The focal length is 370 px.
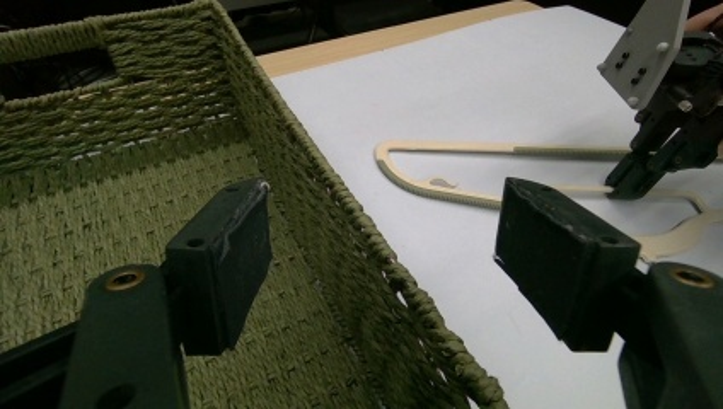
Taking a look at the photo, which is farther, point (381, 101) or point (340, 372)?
point (381, 101)

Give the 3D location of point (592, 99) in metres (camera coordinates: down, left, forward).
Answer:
(-0.127, -0.279, 0.444)

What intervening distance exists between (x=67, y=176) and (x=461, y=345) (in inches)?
14.29

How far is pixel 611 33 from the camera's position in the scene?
580 mm

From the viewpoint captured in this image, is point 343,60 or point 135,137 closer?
point 135,137

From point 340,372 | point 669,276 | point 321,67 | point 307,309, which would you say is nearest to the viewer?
point 669,276

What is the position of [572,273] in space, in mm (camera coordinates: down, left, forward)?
(14, -43, 75)

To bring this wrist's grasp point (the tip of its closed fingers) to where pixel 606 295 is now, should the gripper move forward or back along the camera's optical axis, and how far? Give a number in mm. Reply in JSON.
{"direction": "back", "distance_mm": 35}

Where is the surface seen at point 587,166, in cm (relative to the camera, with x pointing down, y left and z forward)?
(-3.8, -22.3, 36.3)

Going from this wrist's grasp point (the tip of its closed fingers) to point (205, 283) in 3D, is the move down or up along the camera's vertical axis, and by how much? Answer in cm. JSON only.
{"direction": "down", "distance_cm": 2.0}

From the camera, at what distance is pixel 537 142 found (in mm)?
385

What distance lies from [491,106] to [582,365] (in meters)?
0.29

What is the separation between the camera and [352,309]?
0.20 metres

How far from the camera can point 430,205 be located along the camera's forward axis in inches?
12.60

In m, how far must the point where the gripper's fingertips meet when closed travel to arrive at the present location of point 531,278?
0.05

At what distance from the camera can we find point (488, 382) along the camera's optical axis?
0.11 meters

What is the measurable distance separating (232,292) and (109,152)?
0.34m

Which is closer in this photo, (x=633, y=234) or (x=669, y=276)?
(x=669, y=276)

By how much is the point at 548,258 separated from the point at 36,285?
319mm

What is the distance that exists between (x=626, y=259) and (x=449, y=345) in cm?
6.1

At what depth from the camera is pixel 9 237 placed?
27.9cm

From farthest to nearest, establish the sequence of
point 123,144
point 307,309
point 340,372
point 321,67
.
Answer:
point 321,67 → point 123,144 → point 307,309 → point 340,372

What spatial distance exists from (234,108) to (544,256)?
0.35 meters

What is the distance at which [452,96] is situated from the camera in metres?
0.44

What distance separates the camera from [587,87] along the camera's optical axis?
46.4 centimetres

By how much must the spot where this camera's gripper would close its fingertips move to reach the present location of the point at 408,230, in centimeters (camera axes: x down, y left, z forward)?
(2.6, -3.3, 19.2)

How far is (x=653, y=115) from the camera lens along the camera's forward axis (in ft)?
0.96
